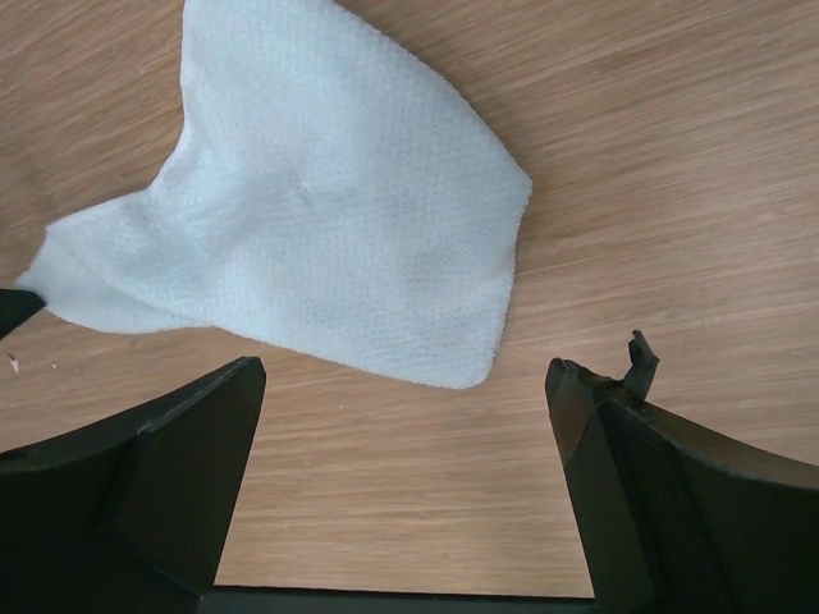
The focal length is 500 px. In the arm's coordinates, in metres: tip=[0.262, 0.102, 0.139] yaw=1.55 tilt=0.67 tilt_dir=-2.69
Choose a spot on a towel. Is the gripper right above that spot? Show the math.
Towel: pixel (330, 211)
Going straight down, the gripper lands at: (481, 282)
Error right in the picture ≈ -0.077 m
Error up in the picture ≈ 0.032 m
Picture right, in the arm's axes = (cos(yaw), sin(yaw)) = (cos(1.55), sin(1.55)) = (0.021, 1.000)
Picture up, in the arm's axes = (-sin(yaw), cos(yaw)) = (-1.000, 0.021)
Move = error right × picture right + error up × picture up = -0.077 × (0.021, 1.000) + 0.032 × (-1.000, 0.021) = (-0.034, -0.076) m
Target = tip + move = (0.262, 0.102) + (-0.034, -0.076) = (0.228, 0.026) m
Length of the move = √((-0.034)² + (-0.076)²) = 0.083 m
Lined up (within 0.02 m)? 0.083 ≥ 0.02, so no
